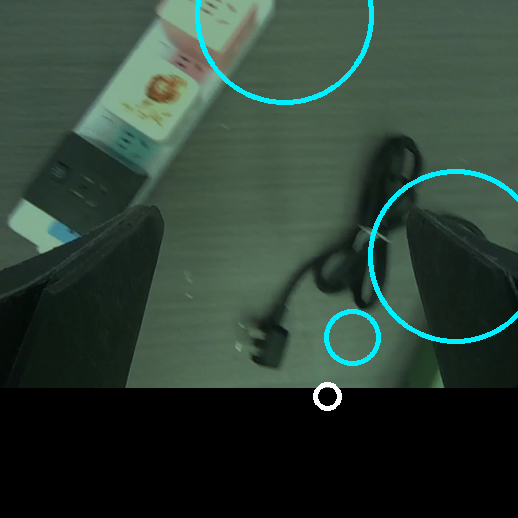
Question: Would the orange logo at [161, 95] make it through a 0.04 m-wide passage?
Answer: yes

